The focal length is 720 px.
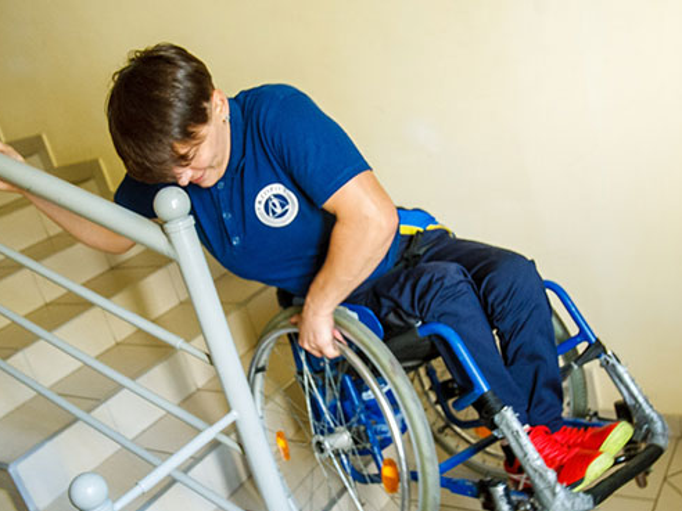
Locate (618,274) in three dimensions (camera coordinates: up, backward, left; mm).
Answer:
(-57, -2074, -787)

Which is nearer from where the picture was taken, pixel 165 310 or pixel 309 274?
pixel 309 274

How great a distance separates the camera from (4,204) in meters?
2.91

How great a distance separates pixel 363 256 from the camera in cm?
135

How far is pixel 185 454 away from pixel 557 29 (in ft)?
4.65

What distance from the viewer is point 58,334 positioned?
2.23 metres

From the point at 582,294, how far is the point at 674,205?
0.37 m

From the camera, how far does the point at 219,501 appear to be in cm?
135

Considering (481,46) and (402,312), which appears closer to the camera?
(402,312)

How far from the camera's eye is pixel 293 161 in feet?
4.41

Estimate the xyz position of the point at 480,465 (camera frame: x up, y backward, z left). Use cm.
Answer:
(-57, -193, -37)

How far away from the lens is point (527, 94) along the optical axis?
200 centimetres

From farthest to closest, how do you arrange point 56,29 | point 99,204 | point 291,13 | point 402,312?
1. point 56,29
2. point 291,13
3. point 402,312
4. point 99,204

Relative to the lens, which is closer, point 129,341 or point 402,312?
point 402,312

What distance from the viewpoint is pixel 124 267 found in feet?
9.00

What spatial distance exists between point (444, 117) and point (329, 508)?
114cm

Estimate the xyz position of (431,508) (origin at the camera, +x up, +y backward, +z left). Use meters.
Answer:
(-0.48, -1.36, -0.17)

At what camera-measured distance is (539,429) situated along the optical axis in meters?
1.46

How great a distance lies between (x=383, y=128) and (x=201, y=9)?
0.72 m

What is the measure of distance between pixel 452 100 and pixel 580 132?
0.36 m

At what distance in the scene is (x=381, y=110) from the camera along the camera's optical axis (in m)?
2.23

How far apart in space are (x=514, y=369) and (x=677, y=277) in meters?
0.76

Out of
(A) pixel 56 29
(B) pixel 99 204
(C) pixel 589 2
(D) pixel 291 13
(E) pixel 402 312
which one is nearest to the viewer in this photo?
(B) pixel 99 204
